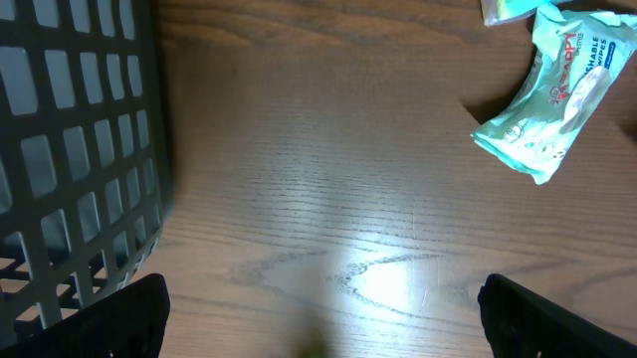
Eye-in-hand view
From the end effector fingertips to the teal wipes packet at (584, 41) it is 226 mm.
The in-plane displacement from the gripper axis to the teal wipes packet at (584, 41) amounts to 163 mm right and 62 mm up.
